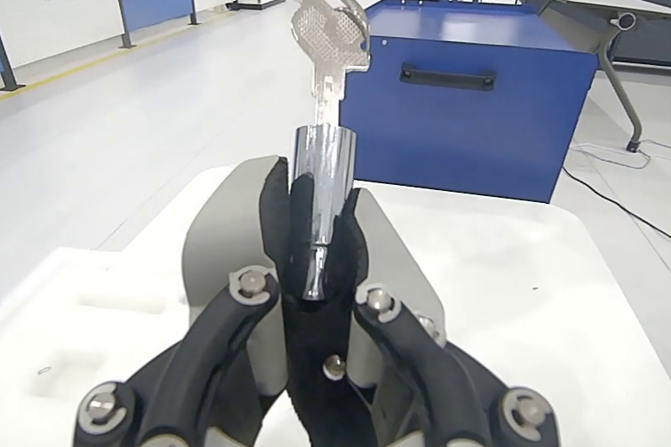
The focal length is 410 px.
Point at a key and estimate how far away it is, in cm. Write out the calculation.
Pixel: (331, 32)
Endpoints: (306, 53), (369, 53)
Apparent size = 369 - 306 = 63 px
Actual size ≈ 1.9 cm
Depth = focal length * actual size / apparent size = 410 * 1.9 / 63 = 12.4 cm
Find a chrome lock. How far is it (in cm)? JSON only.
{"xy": [320, 184], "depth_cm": 11.2}
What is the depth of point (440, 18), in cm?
88.0
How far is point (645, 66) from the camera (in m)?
3.720
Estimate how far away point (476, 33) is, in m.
0.696
